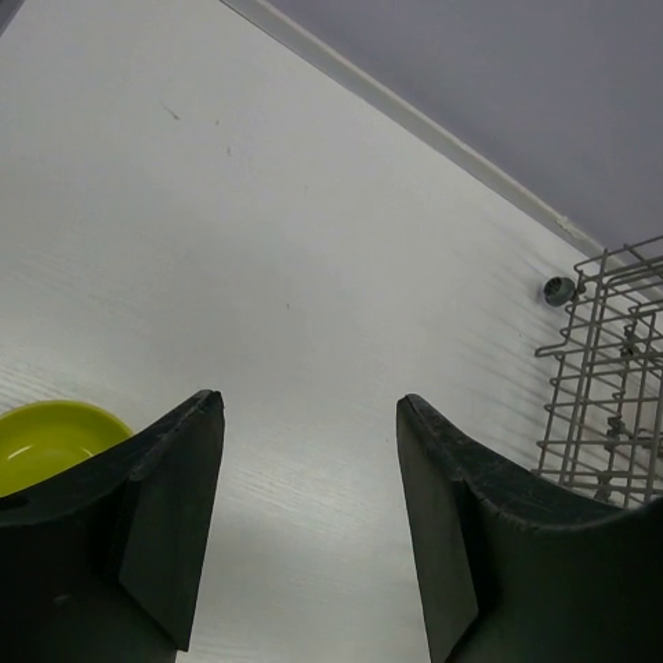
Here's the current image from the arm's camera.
Input: how far ahead of the gripper tips is the lime green bowl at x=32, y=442 along its axis
Output: 0.087 meters.
Input: How far laterally do the gripper fingers have to travel to be aligned with the lime green bowl?
Output: Left 0.189 meters.
